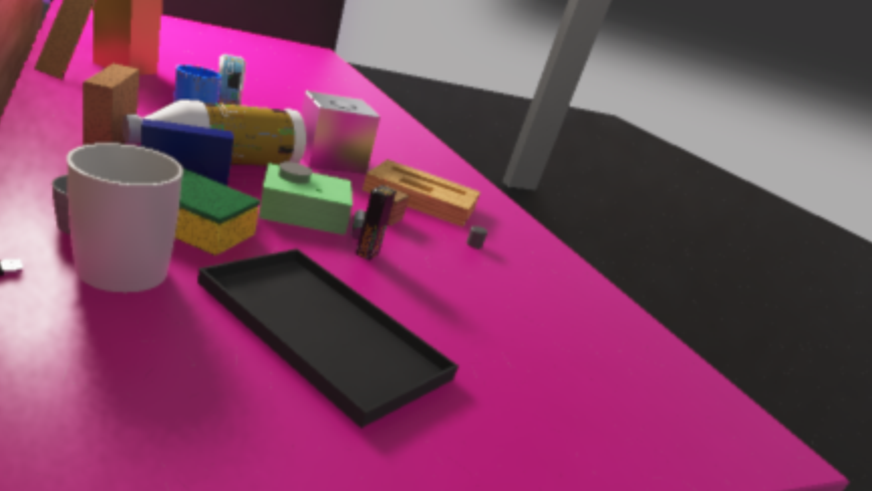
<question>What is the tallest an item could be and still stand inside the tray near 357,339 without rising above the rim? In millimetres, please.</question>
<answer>11 millimeters</answer>
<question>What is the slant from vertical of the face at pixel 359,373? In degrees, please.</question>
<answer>90 degrees</answer>
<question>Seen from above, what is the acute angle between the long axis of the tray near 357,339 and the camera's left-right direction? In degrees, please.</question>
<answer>39 degrees</answer>
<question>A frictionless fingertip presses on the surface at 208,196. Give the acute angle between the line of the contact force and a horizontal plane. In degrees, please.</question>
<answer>90 degrees</answer>
